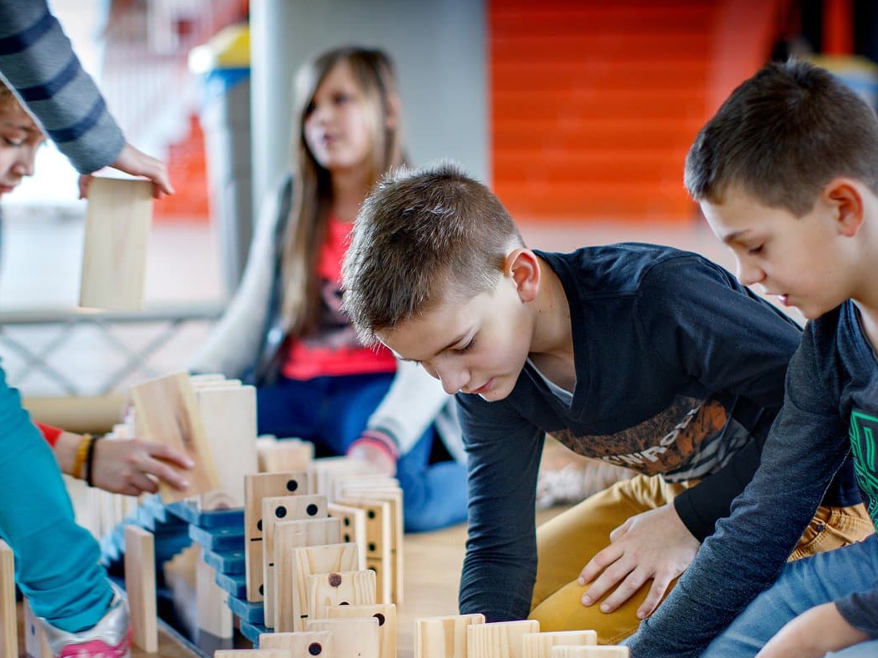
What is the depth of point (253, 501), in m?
1.688
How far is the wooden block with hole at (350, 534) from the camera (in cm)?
191.4
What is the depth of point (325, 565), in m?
1.519
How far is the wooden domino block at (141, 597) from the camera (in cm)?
186.8
